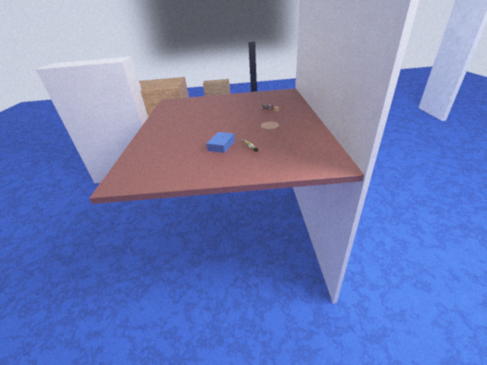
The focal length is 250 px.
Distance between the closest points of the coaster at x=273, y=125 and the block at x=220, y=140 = 182 mm
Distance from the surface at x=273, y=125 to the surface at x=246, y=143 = 241 mm
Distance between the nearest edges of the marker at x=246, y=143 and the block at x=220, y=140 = 34 mm
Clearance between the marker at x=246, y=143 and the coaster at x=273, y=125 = 163 mm
